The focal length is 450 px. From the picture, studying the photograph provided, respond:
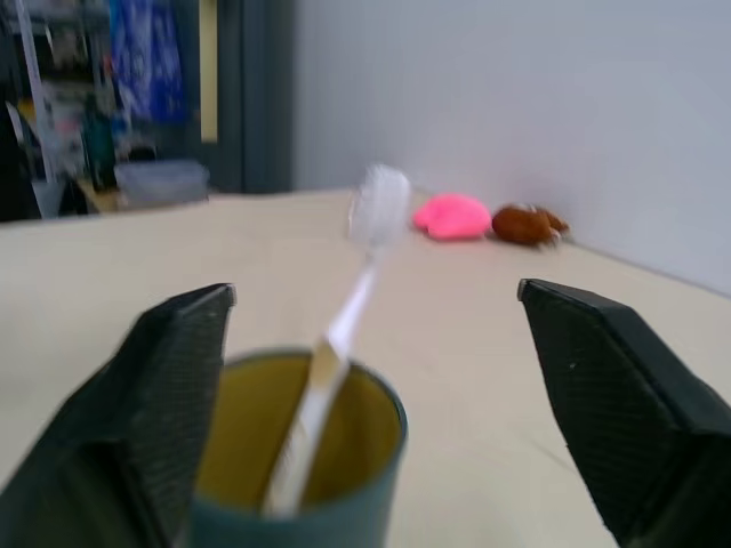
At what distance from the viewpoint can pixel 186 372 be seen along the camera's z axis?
71 millimetres

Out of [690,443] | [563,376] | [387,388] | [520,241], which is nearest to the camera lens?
[690,443]

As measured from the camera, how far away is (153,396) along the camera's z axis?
0.204 feet

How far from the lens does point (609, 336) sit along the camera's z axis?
0.07 meters

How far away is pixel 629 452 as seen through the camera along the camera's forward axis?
0.06 meters

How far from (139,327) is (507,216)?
26.27 inches

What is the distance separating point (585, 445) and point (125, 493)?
7.1cm

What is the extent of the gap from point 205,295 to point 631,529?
0.08 metres

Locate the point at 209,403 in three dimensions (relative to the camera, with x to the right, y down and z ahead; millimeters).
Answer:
(-27, 23, 81)

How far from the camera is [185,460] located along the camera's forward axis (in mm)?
70

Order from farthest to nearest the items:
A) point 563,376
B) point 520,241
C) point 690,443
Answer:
point 520,241 → point 563,376 → point 690,443

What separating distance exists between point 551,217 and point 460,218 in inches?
5.37

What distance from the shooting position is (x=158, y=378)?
6.4 cm

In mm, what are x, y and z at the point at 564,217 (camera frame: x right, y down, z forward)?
(328, -90, 716)

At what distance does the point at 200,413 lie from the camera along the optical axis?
7.5cm

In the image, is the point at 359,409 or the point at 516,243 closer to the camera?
the point at 359,409

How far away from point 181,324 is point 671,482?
0.07 meters

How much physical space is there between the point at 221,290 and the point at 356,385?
8.9cm

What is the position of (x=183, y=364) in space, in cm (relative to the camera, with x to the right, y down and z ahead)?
(-2.8, 1.4, 7.1)

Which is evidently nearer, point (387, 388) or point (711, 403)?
point (711, 403)

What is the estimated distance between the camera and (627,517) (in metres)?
0.07

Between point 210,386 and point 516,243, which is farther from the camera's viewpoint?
point 516,243

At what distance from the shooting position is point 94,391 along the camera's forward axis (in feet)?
0.21
